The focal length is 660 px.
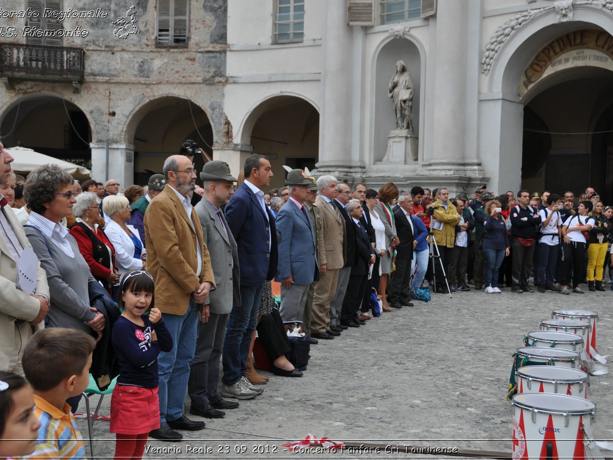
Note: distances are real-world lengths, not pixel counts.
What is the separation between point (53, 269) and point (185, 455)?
1523mm

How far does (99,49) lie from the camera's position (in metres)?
21.5

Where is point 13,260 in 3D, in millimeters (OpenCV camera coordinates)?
(-1490, 156, 3317)

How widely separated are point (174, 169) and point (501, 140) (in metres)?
13.3

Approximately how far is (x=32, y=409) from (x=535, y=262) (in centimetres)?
1259

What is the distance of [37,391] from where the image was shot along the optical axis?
2726 mm

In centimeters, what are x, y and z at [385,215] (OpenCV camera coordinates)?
(123, -22, 1025)

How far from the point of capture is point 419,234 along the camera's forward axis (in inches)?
447

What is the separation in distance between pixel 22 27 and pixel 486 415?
21.3m

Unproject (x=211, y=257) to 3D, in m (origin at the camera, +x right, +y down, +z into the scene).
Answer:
(-0.75, 0.21, 5.14)

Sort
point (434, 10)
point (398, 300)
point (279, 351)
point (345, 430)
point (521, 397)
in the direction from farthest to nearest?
point (434, 10) → point (398, 300) → point (279, 351) → point (345, 430) → point (521, 397)

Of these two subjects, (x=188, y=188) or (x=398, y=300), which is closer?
(x=188, y=188)

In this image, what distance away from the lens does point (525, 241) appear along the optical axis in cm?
1254

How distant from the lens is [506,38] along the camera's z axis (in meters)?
16.2

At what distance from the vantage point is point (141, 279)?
398 cm

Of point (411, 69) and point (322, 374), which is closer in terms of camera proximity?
point (322, 374)

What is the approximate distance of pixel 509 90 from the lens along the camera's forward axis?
16.7 m

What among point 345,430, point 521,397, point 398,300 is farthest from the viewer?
point 398,300

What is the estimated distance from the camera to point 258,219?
5724 mm

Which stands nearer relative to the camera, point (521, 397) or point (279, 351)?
point (521, 397)

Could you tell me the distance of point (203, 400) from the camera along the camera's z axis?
5.10 m

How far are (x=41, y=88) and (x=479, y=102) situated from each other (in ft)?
46.6

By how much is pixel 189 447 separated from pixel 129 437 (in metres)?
0.69
